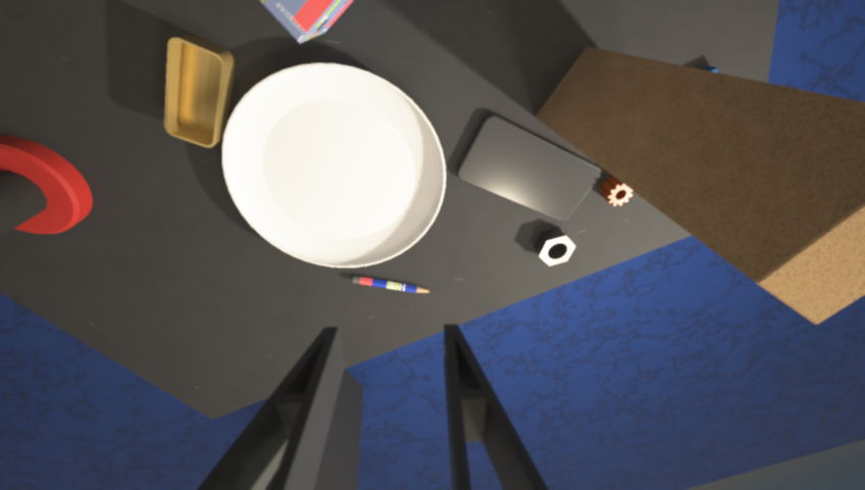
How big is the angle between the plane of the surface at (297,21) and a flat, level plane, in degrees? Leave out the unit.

0

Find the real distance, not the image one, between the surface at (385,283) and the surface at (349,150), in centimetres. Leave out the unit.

16.8

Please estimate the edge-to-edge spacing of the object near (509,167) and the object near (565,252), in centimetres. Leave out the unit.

1.2

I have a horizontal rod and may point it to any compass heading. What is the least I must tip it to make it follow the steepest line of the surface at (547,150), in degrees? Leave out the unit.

1

